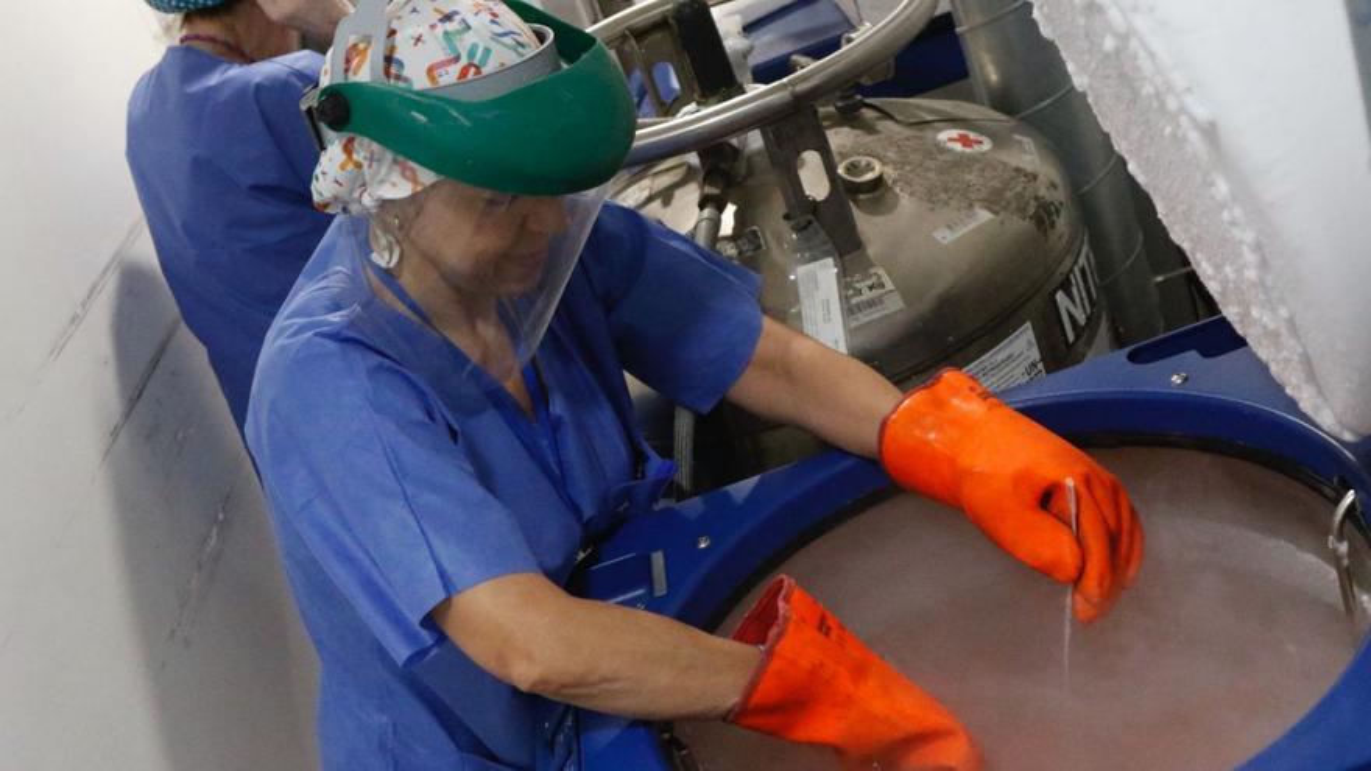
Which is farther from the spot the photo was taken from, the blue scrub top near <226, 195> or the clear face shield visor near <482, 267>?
The blue scrub top is farther.
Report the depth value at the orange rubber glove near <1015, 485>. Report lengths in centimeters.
Maybe 191.1 cm.
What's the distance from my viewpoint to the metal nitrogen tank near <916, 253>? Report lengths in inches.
Somewhere near 91.0 in.
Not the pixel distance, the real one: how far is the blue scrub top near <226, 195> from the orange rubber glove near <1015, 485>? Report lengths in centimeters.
Best guess: 109.6 cm.
